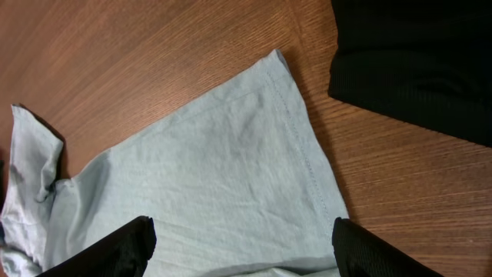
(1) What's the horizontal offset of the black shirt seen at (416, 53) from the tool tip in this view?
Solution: Right 4.1 in
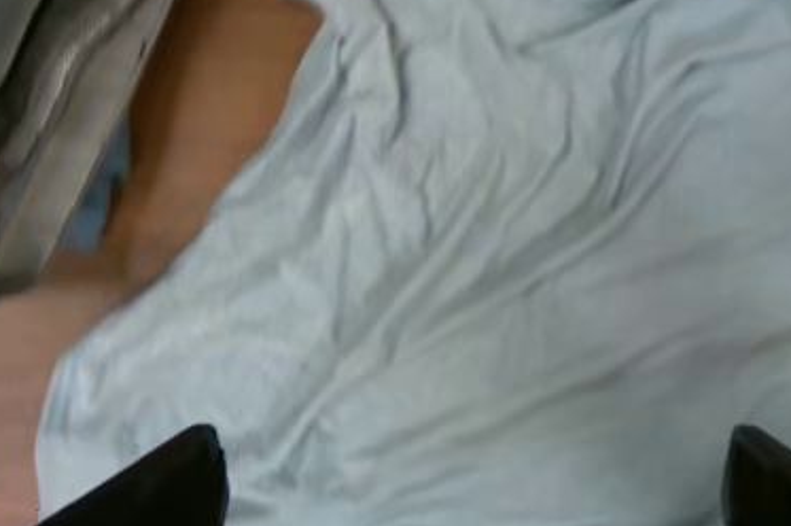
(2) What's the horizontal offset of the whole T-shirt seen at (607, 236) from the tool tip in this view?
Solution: Right 3.1 in
